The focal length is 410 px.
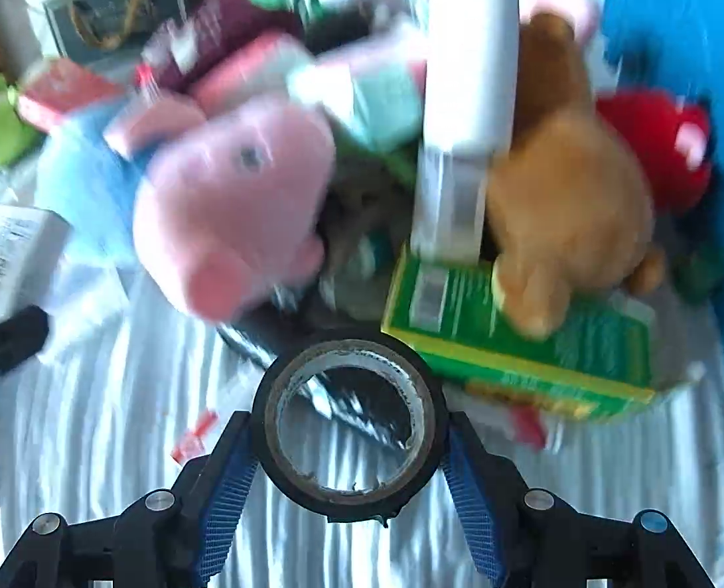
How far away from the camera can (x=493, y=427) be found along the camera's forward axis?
0.181m

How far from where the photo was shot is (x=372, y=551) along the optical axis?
150 millimetres

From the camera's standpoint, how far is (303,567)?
0.145 metres

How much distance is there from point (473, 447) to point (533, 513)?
2.7cm

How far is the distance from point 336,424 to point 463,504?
0.349 ft

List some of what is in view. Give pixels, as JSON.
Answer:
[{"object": "brown plush bear", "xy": [564, 206]}, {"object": "black tape roll", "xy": [350, 421]}, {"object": "green box", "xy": [517, 345]}]

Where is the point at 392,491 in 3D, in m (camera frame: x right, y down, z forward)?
(0.008, 0.049, 0.093)

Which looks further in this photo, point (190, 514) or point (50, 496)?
point (50, 496)

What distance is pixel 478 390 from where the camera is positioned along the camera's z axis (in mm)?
178

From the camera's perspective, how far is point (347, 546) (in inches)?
5.96

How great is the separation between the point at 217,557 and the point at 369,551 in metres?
0.105

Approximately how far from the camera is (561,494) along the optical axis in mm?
161

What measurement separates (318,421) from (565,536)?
5.57 inches

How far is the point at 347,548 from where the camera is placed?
15.1cm

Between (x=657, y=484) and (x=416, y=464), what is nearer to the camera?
(x=416, y=464)

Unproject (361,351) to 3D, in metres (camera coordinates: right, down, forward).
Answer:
(0.000, 0.016, 0.111)

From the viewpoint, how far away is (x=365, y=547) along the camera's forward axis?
0.495 ft

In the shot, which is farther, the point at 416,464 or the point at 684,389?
the point at 684,389
